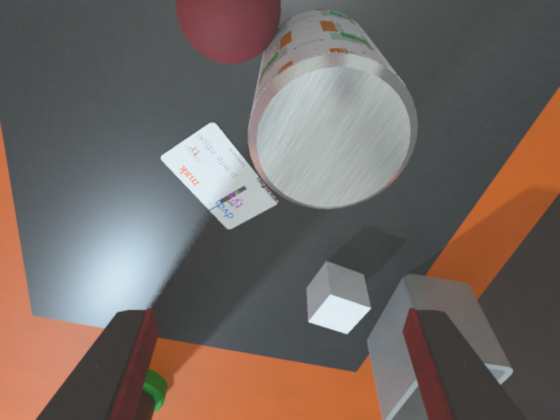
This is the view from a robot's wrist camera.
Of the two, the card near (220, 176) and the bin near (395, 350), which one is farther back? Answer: The bin
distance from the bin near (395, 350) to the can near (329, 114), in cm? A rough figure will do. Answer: About 28 centimetres
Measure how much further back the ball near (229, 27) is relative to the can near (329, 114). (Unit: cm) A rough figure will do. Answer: About 3 centimetres
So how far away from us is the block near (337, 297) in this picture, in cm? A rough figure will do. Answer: About 33 centimetres
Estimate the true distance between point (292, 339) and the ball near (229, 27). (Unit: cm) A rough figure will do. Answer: About 34 centimetres
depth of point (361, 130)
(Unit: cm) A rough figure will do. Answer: About 16 centimetres
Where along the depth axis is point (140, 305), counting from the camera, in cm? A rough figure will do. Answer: About 40 centimetres
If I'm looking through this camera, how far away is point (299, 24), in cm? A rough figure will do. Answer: About 21 centimetres
